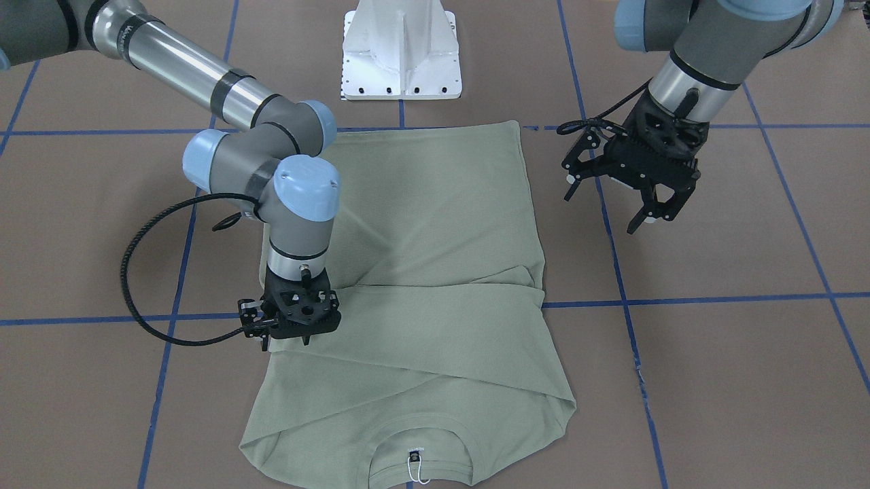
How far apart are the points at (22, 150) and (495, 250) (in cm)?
95.1
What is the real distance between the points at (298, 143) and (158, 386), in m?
0.47
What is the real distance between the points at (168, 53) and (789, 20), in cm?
72.7
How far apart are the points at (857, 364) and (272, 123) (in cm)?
104.3
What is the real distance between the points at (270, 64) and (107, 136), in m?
0.37
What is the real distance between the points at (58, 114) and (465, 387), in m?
0.99
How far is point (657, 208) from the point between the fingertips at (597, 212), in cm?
7.5
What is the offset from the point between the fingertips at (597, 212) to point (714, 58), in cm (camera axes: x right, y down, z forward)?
3.9, -12.7, -19.8
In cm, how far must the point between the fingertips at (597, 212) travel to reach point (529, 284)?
24.3
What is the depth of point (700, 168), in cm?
99.5
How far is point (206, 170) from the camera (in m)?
0.55
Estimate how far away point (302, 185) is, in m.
0.52
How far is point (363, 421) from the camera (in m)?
0.75
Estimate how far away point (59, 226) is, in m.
0.87
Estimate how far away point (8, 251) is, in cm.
84.5
